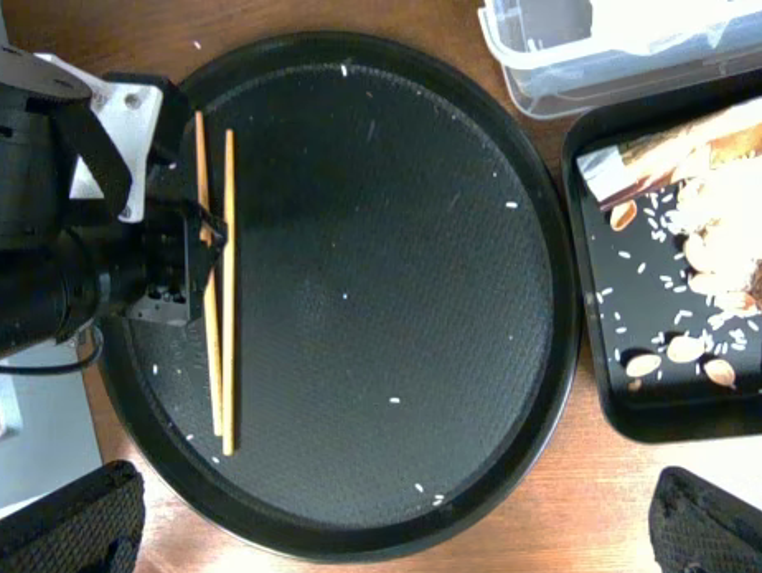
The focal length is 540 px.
Input: How much do the fingers need to go left or right to get in line with the black tray at <408, 286>? (in metres)
Output: 0.007 to the right
Input: How far is the black tray at <408, 286> from me, looking through this camera? (in metres) Digits only.
Output: 0.362
